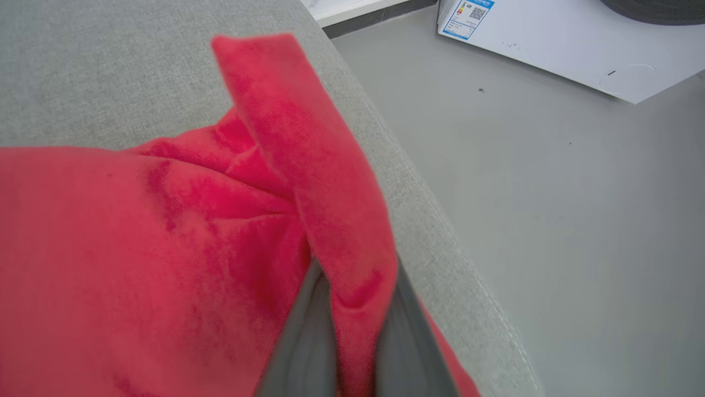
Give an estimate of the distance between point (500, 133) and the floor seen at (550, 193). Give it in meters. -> Somewhere around 0.157 m.
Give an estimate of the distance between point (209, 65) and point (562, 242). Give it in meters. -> Somewhere around 0.627 m.
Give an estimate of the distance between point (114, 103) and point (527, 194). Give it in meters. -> Somewhere around 0.616 m.
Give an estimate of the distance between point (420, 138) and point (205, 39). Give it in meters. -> Somewhere around 0.428 m.
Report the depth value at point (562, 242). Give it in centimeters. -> The depth is 50.8 cm.
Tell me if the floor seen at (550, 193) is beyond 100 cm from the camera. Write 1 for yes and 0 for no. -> 0
